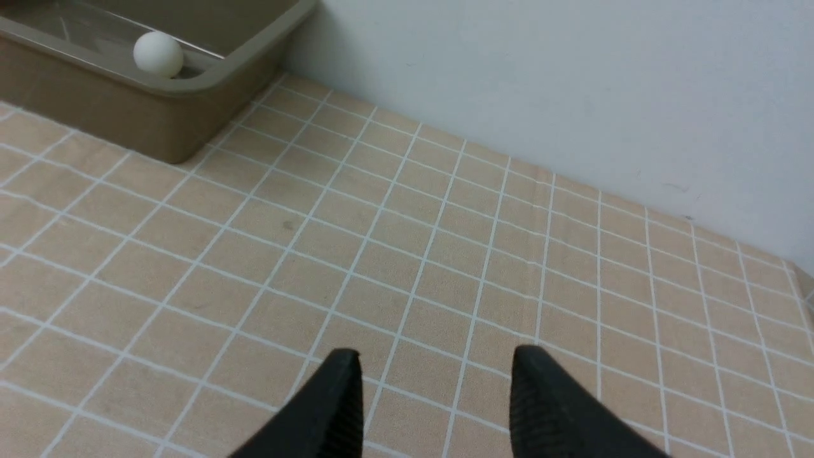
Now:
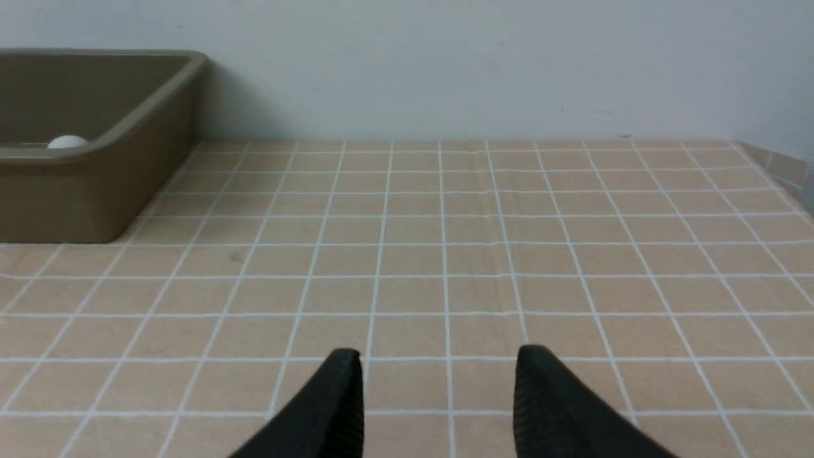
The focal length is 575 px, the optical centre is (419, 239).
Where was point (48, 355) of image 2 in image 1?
[97, 275]
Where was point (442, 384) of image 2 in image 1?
[441, 436]
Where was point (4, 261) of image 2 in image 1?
[73, 150]
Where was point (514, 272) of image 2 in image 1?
[538, 337]
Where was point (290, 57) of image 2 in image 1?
[399, 26]
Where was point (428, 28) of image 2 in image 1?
[544, 50]
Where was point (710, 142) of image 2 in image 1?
[764, 252]
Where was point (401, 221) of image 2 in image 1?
[450, 239]
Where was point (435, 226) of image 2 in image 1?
[480, 256]
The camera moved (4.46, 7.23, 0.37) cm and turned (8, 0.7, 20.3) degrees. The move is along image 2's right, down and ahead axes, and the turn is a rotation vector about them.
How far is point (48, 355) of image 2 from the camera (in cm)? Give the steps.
In image 1: (97, 275)
Lens distortion: small
With the camera's turn undone = (97, 275) rotated by (-8, -0.7, -20.3) degrees = (125, 472)
Parallax in y = 472 - 355 = 117 px
Pixels from centre = 472 - 239 = 233 px
Depth = (focal length * move down - pixels from centre * move ahead) / parallax = (575 * 7.23 - 233 * 0.37) / 117 = (4157.25 - 86.21) / 117 = 4071.04 / 117 = 34.8 cm
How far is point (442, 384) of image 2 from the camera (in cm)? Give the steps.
In image 1: (441, 436)
Lens distortion: small
With the camera's turn undone = (441, 436) rotated by (-8, -0.7, -20.3) degrees = (521, 509)
Parallax in y = 509 - 384 = 125 px
Pixels from centre = 509 - 239 = 270 px
Depth = (focal length * move down - pixels from centre * move ahead) / parallax = (575 * 7.23 - 270 * 0.37) / 125 = (4157.25 - 99.9) / 125 = 4057.35 / 125 = 32.5 cm
